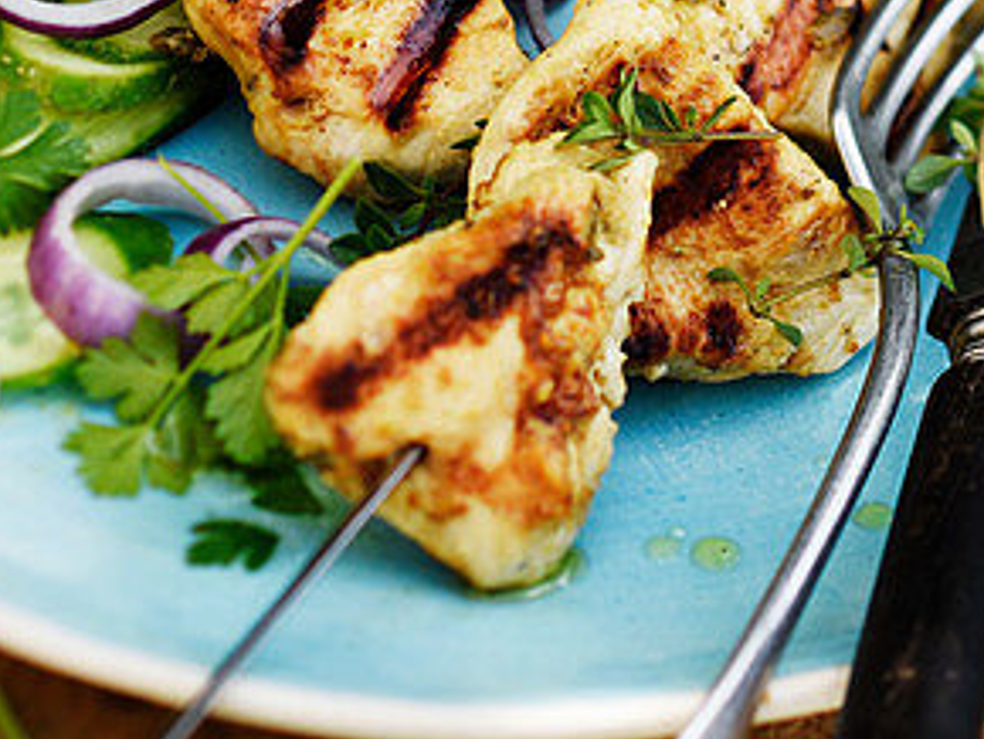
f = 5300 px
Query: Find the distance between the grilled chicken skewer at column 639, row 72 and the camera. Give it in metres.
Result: 0.663
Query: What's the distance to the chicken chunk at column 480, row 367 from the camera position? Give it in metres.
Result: 0.612
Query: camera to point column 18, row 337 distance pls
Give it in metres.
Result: 0.642
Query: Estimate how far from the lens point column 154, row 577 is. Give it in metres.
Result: 0.615
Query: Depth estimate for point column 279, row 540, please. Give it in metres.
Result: 0.623
